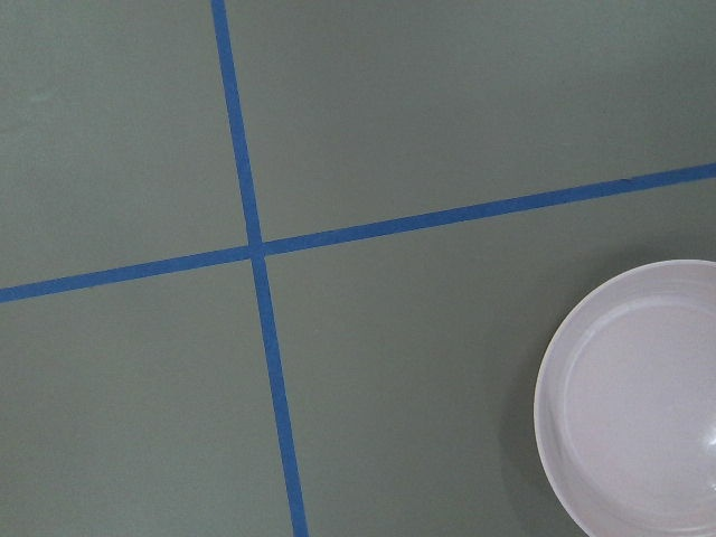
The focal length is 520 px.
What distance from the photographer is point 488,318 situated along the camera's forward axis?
369 millimetres

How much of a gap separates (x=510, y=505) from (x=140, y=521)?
0.862 ft

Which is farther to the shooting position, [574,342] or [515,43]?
[515,43]

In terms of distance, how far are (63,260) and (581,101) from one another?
1.306 ft

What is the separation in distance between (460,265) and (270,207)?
0.474 ft

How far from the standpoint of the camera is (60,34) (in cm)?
39.7

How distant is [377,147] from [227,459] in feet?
0.82

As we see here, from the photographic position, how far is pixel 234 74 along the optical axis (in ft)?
1.27

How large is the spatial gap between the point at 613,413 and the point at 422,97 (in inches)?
10.23

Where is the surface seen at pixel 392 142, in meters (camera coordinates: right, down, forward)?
(0.025, -0.094, 0.380)

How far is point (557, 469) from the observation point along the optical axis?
0.34 meters

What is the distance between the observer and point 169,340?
37.8 centimetres

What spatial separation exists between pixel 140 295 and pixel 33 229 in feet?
0.32

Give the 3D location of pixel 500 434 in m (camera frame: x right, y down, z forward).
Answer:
(0.100, 0.115, 0.364)

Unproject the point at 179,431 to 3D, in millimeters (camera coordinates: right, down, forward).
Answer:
(-129, 116, 374)

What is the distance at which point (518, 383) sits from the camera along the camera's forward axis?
1.200 feet

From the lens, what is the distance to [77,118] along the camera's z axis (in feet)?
1.29

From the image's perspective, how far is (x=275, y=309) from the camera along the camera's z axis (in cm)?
37.7

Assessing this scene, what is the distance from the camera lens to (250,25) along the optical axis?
0.39 meters

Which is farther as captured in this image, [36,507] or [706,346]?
[36,507]
